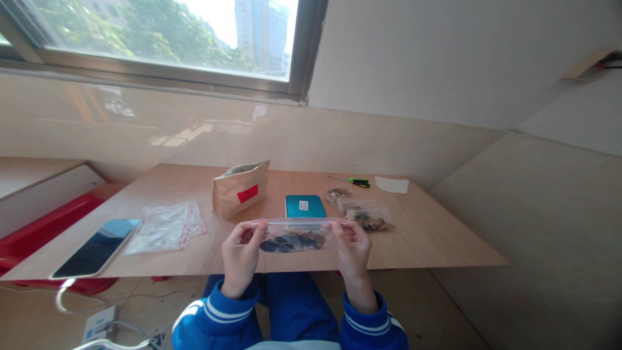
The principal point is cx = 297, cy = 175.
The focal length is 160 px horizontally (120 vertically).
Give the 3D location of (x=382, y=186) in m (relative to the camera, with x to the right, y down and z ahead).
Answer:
(0.403, 0.066, 0.734)

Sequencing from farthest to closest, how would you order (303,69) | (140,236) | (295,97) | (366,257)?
(295,97)
(303,69)
(140,236)
(366,257)

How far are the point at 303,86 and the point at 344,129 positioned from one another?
0.242 metres

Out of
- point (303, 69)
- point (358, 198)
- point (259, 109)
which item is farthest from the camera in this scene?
point (259, 109)

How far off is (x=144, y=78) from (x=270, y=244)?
2.328 ft

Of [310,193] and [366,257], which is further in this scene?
[310,193]

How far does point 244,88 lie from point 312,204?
0.559 m

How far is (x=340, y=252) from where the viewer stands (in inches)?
10.15

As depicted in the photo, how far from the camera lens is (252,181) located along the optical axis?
1.376ft

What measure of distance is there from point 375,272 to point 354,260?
2.906 feet

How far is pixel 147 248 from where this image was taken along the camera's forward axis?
370mm

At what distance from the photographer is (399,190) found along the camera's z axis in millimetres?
710

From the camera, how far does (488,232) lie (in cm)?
88.8

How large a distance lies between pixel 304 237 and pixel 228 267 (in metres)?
0.129

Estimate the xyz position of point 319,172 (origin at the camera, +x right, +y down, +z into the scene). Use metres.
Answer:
(0.111, -0.026, 0.779)

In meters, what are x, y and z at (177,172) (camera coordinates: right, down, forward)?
(-0.510, -0.023, 0.664)

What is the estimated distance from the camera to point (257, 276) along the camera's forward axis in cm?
45.1

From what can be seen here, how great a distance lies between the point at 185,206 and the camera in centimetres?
49.2

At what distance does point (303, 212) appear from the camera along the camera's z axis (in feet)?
1.670

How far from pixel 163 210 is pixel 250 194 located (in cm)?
26.3

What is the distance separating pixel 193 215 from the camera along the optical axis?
472 mm

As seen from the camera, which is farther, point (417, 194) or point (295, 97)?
point (417, 194)
